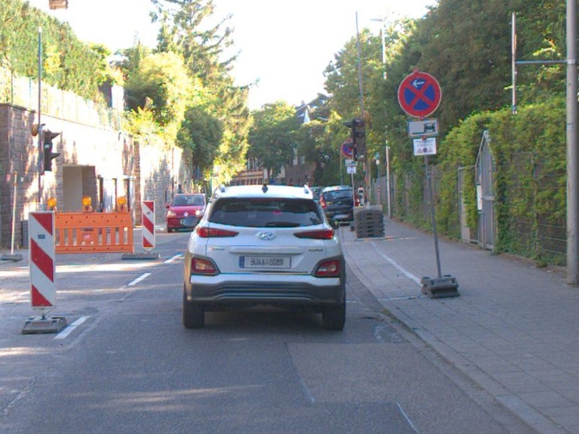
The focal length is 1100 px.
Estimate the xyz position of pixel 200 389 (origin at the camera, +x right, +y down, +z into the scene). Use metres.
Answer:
(-0.69, 1.26, 8.43)

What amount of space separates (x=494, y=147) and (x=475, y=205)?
8.36 feet

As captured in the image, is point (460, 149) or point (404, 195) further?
point (404, 195)

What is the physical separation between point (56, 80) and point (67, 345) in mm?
29562

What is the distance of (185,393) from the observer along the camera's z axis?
27.3 ft

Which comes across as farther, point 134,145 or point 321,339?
point 134,145

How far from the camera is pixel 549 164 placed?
60.7 ft

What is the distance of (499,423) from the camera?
7.36 metres

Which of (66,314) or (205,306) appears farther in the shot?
(66,314)

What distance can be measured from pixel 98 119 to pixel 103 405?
40.8 metres

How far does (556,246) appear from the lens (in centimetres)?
1866

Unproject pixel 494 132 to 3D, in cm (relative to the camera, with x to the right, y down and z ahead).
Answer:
(403, -161, 2208)

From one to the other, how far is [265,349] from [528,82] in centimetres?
2104

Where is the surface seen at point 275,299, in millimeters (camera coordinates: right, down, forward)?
(-153, 818, 11418)

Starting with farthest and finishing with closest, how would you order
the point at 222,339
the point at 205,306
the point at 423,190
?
the point at 423,190 > the point at 205,306 > the point at 222,339

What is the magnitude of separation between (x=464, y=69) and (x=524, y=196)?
11.8m

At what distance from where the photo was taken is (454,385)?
28.5ft

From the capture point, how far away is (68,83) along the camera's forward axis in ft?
135

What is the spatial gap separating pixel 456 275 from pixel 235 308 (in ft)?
20.4

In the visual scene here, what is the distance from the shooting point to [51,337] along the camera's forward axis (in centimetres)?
1154

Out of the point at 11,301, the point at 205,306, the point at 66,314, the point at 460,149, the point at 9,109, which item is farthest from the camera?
the point at 9,109

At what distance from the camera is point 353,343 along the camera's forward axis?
36.1ft

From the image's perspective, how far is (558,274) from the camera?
1675 cm
